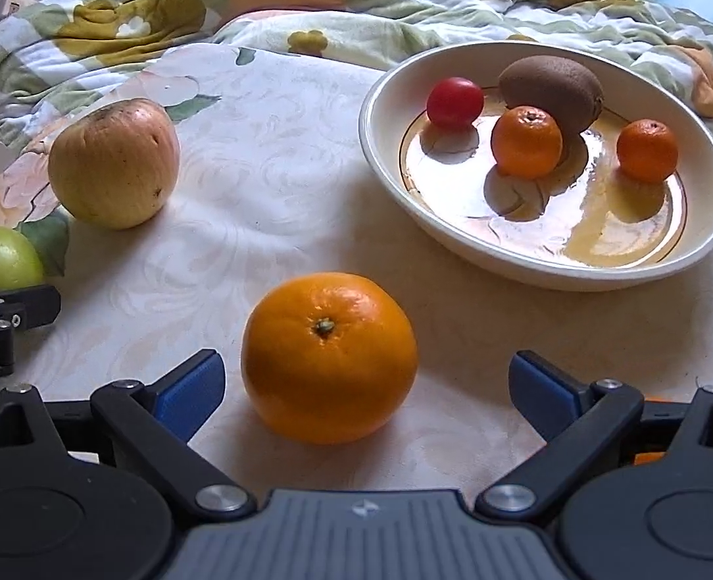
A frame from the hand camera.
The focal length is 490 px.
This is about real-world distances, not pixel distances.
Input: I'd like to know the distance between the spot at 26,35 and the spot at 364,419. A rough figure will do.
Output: The spot at 364,419 lies at a distance from the spot at 26,35 of about 98 cm.
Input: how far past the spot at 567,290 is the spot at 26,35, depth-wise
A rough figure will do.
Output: Measured from the camera, the spot at 26,35 sits behind the spot at 567,290 by 49 cm.
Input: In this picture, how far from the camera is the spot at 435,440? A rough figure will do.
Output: From the lens, the spot at 435,440 is about 16 cm away.
